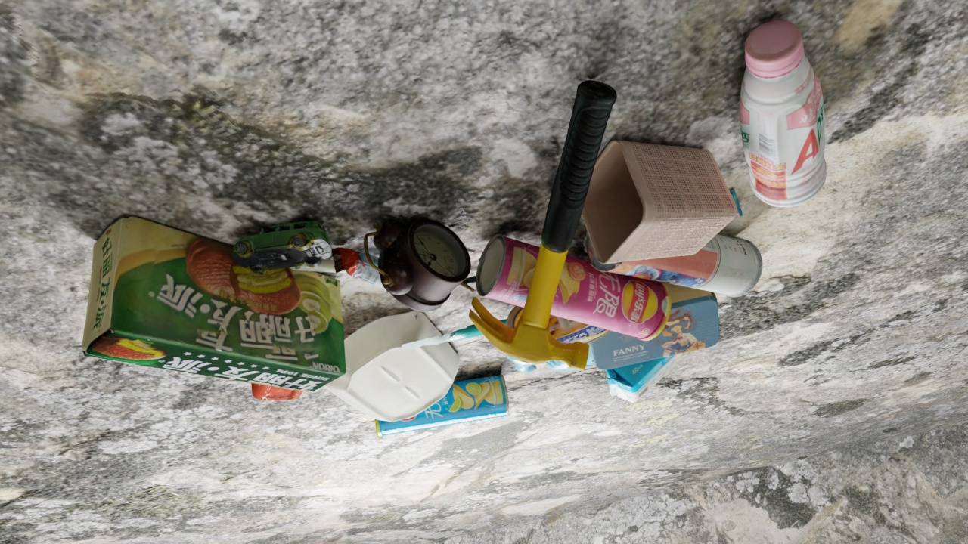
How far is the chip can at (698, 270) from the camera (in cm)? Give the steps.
Edges: (586, 238), (760, 274)
Physical span parallel to the image plane: about 19.8 cm
Apparent span = sqrt((760 - 586)^2 + (274 - 238)^2) = 178 px
Focal length: about 690 px
Depth = focal length * physical span / apparent span = 690 * 19.8 / 178 = 76.8 cm
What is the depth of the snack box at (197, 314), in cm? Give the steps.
Edges: (90, 282), (343, 327)
Physical span parallel to the image plane: about 24.9 cm
Apparent span = sqrt((343 - 90)^2 + (327 - 282)^2) = 257 px
Depth = focal length * physical span / apparent span = 690 * 24.9 / 257 = 66.9 cm
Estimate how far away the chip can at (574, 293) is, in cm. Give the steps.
Edges: (479, 261), (668, 318)
Physical span parallel to the image plane: about 21.6 cm
Apparent span = sqrt((668 - 479)^2 + (318 - 261)^2) = 197 px
Depth = focal length * physical span / apparent span = 690 * 21.6 / 197 = 75.7 cm
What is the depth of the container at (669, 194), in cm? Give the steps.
Edges: (582, 209), (737, 209)
Physical span parallel to the image plane: about 14.6 cm
Apparent span = 737 - 582 = 155 px
Depth = focal length * physical span / apparent span = 690 * 14.6 / 155 = 65.0 cm
